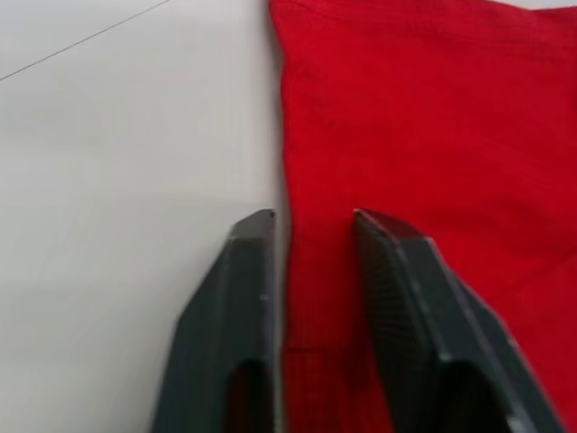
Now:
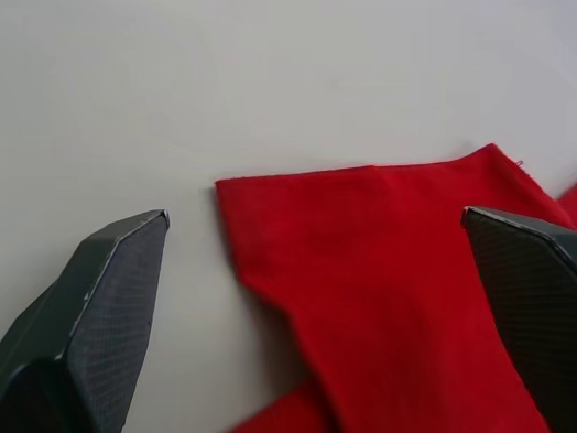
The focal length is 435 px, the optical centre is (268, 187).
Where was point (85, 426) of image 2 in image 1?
on the gripper
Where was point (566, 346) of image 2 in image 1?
on the gripper
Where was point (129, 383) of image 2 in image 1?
on the gripper
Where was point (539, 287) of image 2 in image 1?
on the gripper
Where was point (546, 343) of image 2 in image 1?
on the gripper
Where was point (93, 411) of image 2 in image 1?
on the gripper
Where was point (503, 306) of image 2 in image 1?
on the gripper
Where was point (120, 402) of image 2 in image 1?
on the gripper
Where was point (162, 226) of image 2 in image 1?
on the gripper
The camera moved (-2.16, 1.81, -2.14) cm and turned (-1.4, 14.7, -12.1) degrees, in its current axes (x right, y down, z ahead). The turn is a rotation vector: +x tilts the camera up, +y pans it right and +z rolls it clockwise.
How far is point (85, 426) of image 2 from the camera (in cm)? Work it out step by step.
Same point in image 1: it moves with the camera, so can't triangulate
Estimated depth ≈ 6.0 cm
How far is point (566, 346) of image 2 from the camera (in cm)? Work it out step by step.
Same point in image 1: it moves with the camera, so can't triangulate
Estimated depth ≈ 6.6 cm
